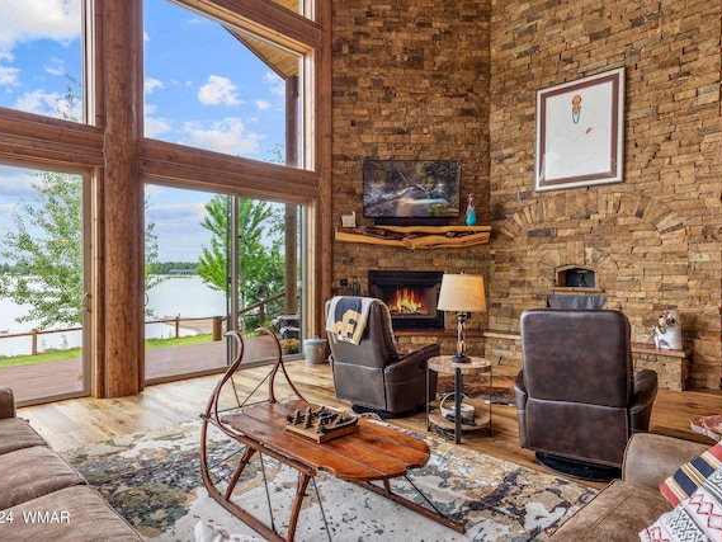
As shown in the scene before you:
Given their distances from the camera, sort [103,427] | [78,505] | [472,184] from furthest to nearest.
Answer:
[472,184] > [103,427] > [78,505]

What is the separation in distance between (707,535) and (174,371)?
5.29 meters

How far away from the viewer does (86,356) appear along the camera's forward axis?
4.70 metres

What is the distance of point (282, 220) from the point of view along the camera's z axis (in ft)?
21.3

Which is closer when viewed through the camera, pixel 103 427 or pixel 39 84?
pixel 103 427

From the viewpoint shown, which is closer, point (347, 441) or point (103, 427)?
point (347, 441)

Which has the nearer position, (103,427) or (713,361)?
(103,427)

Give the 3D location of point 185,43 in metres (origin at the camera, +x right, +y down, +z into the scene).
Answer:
(-2.08, -2.70, 5.66)

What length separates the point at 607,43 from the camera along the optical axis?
565 cm

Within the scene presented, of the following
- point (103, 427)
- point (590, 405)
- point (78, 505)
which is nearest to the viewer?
point (78, 505)

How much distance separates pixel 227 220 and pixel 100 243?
1539mm

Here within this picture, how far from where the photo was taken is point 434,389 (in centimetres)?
436

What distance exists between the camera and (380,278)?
22.1 ft

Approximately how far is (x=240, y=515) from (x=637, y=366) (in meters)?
4.63

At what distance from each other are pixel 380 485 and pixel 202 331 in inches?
147

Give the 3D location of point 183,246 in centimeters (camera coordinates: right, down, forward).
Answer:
(-206, -28, 552)

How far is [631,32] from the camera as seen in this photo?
17.9 ft

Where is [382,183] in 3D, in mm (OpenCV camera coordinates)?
(307, -1234, 6643)

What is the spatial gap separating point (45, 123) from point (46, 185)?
0.57m

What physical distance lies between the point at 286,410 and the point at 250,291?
11.5 ft

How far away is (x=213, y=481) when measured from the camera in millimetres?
2789

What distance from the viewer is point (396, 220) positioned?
670 cm

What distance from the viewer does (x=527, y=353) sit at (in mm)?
2844
